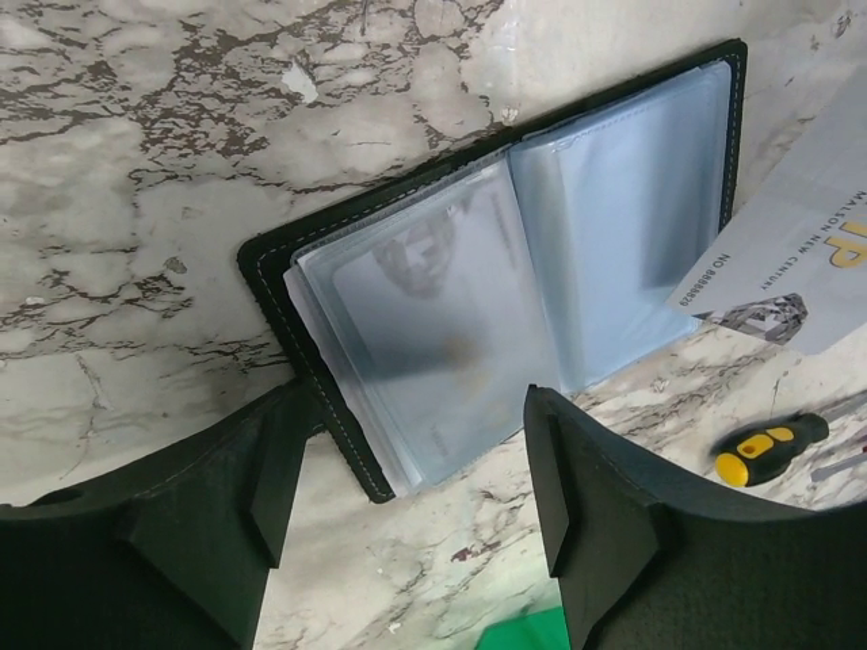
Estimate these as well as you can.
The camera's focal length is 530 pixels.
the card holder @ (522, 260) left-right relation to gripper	Right
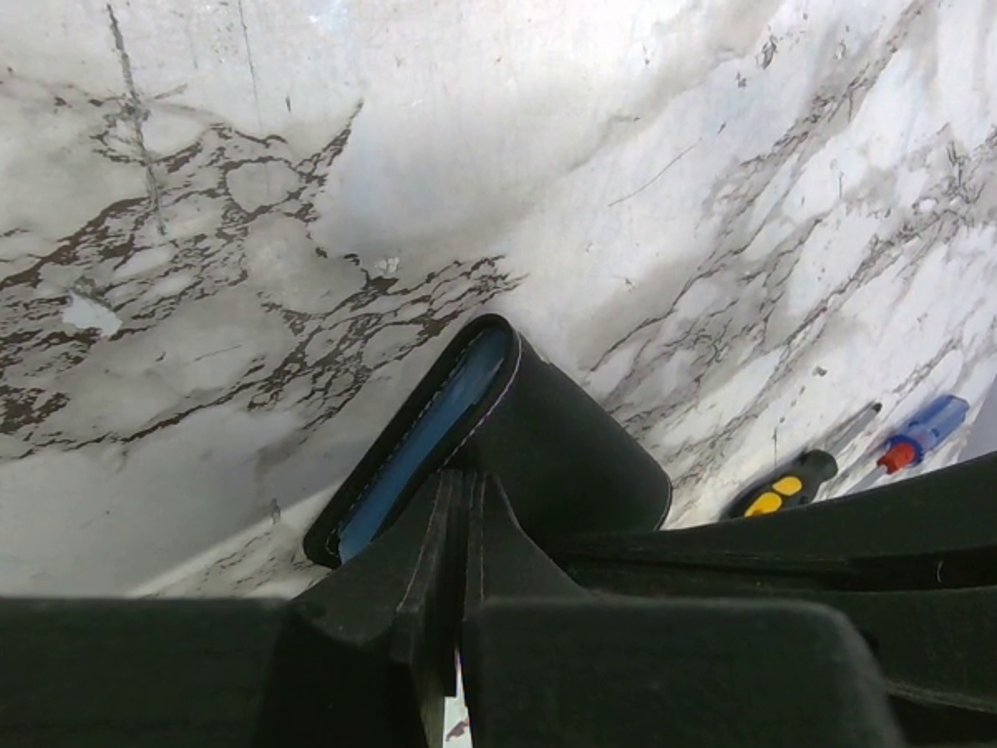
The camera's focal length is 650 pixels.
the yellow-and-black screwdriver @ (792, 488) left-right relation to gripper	Right
